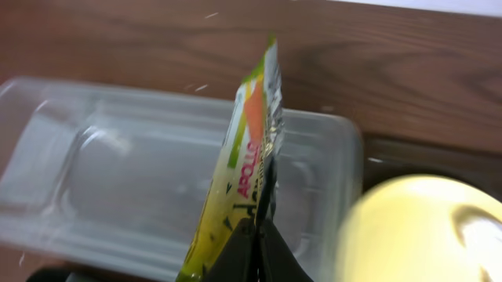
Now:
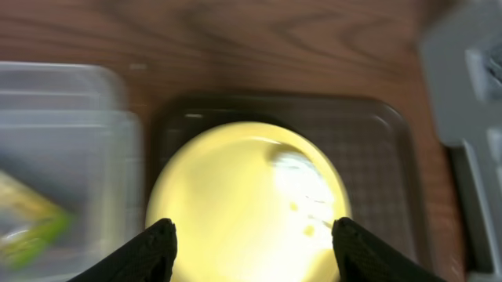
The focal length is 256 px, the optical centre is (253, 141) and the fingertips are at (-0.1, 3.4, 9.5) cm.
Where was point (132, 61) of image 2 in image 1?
[321, 104]
